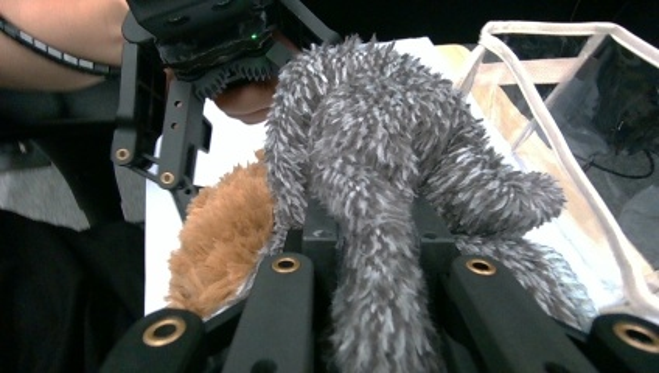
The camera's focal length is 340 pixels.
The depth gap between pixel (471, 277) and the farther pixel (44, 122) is 337mm.
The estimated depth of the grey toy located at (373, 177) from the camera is 87mm.
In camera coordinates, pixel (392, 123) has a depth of 96mm.
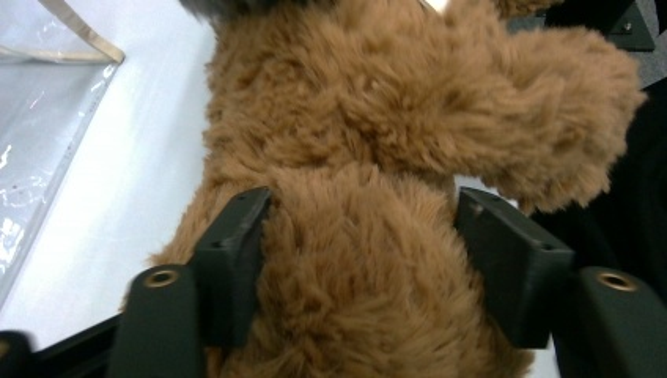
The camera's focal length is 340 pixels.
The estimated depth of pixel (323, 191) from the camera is 97mm.
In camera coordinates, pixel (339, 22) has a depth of 122mm.
